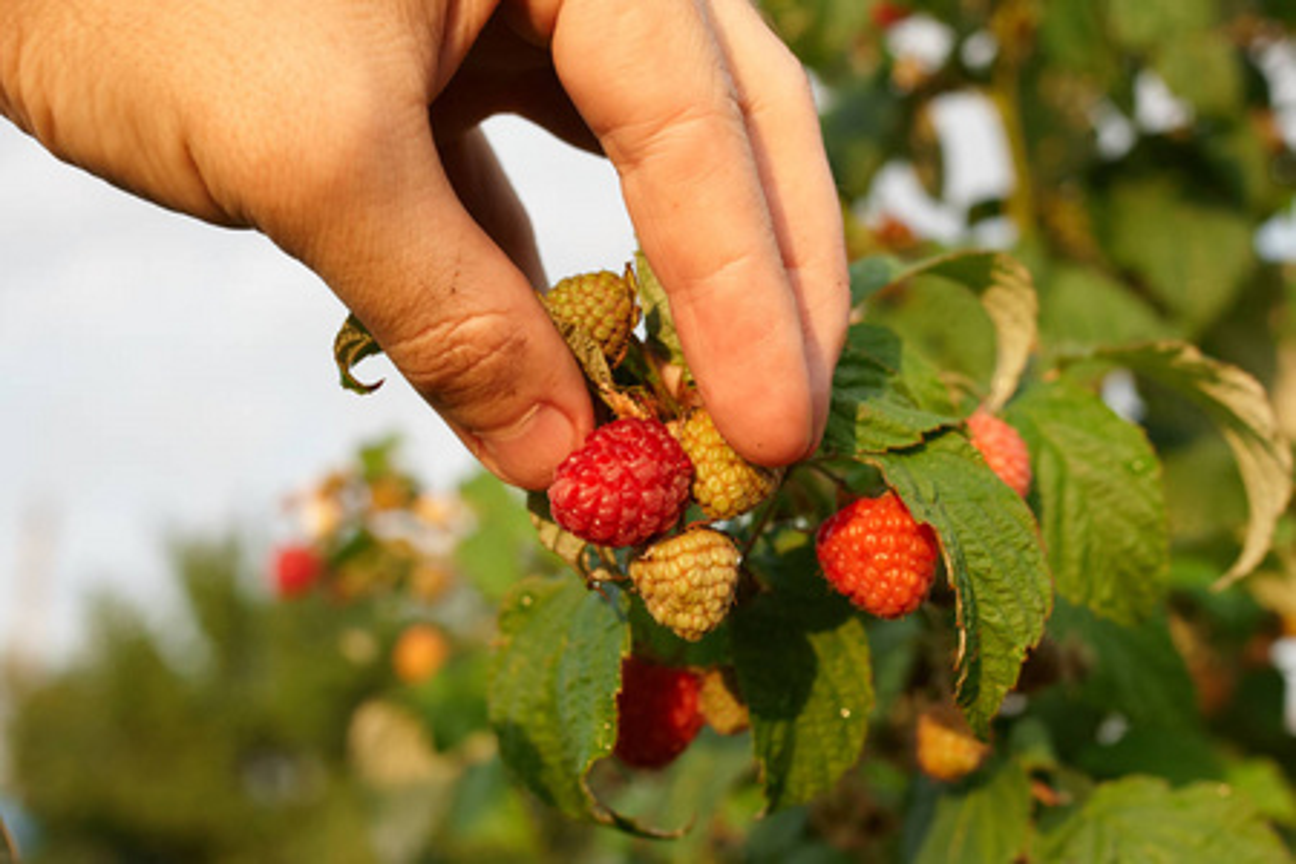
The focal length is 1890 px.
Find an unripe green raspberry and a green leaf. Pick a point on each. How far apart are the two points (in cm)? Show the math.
Unripe green raspberry: at (689, 580), depth ~ 27.3 cm
Green leaf: at (977, 563), depth ~ 27.4 cm
Difference in the image plane ~ 4.2 cm
Depth difference = 27.4 - 27.3 = 0.1 cm
Straight-line distance = sqrt(difference in the image plane**2 + depth difference**2) = sqrt(4.2**2 + 0.1**2) = 4.2 cm
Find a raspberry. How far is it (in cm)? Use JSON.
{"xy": [623, 485], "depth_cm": 27.1}
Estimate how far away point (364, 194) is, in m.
0.257
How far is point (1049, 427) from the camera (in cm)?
33.9
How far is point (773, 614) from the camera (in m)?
0.317
